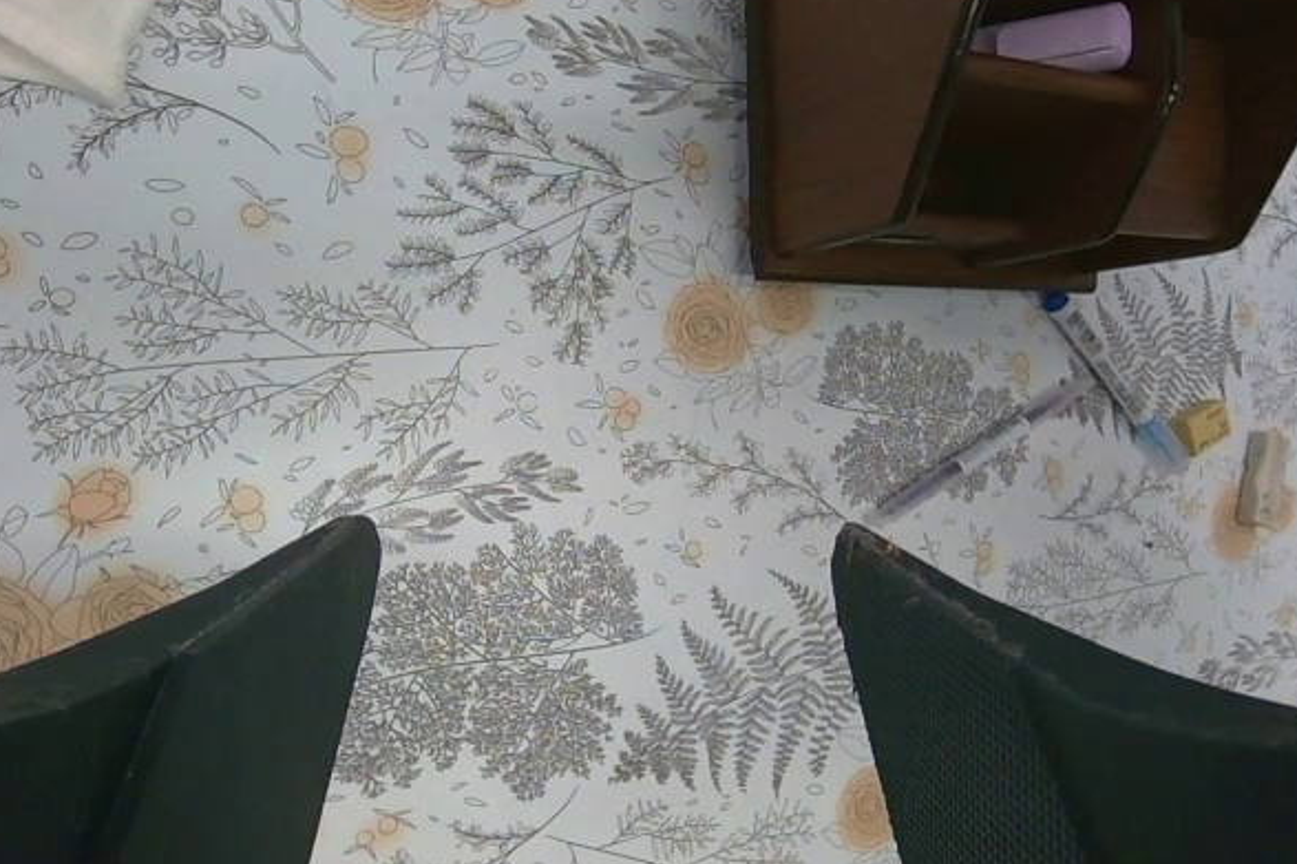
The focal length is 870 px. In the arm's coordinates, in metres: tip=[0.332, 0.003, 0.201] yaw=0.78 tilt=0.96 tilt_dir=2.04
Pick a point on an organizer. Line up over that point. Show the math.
Organizer: at (915, 160)
Going straight down, the gripper lands at: (403, 492)
Offset right in the picture ≈ 0.143 m
Offset up in the picture ≈ 0.110 m
Picture right, in the arm's axes = (cos(yaw), sin(yaw)) = (cos(0.78), sin(0.78)) = (0.711, 0.703)
Picture up, in the arm's axes = (-sin(yaw), cos(yaw)) = (-0.703, 0.711)
Move = offset right · picture right + offset up · picture up = 0.143 · (0.711, 0.703) + 0.110 · (-0.703, 0.711) = (0.024, 0.179) m
New position = tip + move = (0.332, 0.003) + (0.024, 0.179) = (0.356, 0.182) m
Distance to move = √(0.024² + 0.179²) = 0.181 m
Lined up to begin with (within 0.02 m)? 0.181 ≥ 0.02, so no
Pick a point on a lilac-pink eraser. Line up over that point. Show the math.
Lilac-pink eraser: at (1092, 38)
Going straight down, the gripper lands at: (403, 492)
Offset right in the picture ≈ 0.220 m
Offset up in the picture ≈ 0.165 m
Picture right, in the arm's axes = (cos(yaw), sin(yaw)) = (cos(0.78), sin(0.78)) = (0.711, 0.703)
Picture up, in the arm's axes = (-sin(yaw), cos(yaw)) = (-0.703, 0.711)
Move = offset right · picture right + offset up · picture up = 0.220 · (0.711, 0.703) + 0.165 · (-0.703, 0.711) = (0.040, 0.272) m
New position = tip + move = (0.332, 0.003) + (0.040, 0.272) = (0.372, 0.275) m
Distance to move = √(0.040² + 0.272²) = 0.275 m
Lined up to begin with (within 0.02 m)? 0.275 ≥ 0.02, so no
